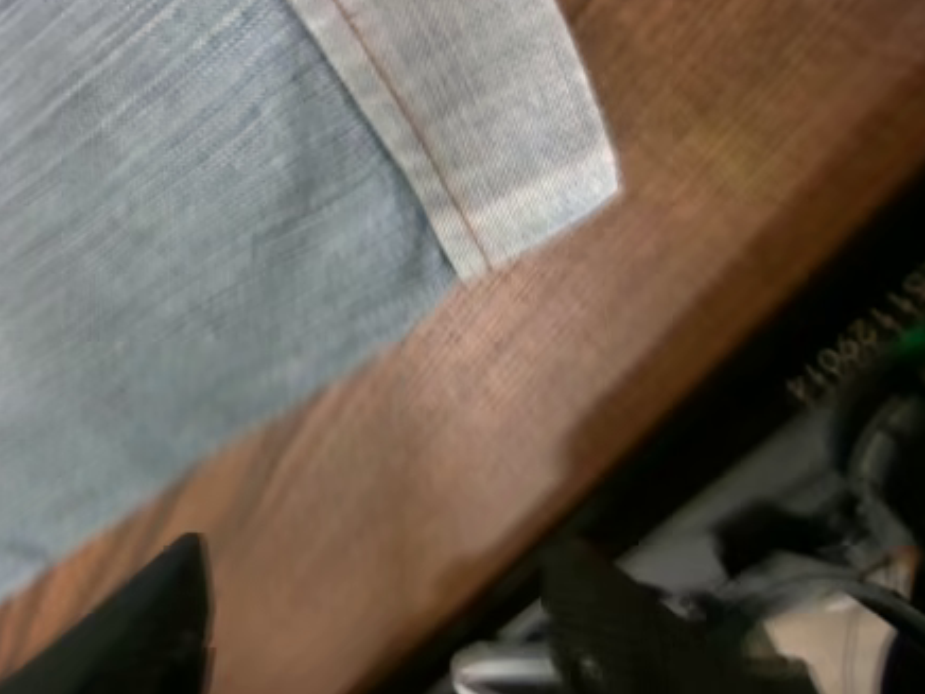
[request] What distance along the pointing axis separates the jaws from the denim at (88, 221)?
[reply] 2 in
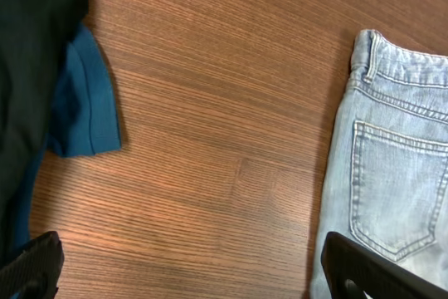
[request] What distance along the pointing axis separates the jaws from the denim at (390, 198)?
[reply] 6 in
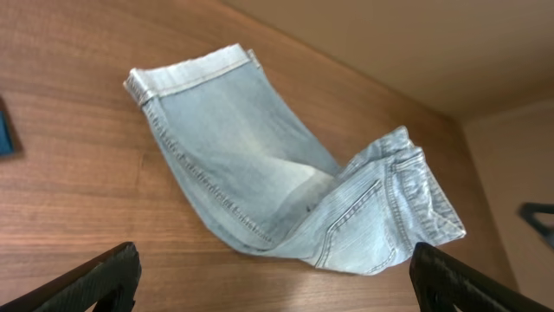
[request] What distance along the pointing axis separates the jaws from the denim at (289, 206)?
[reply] 9 in
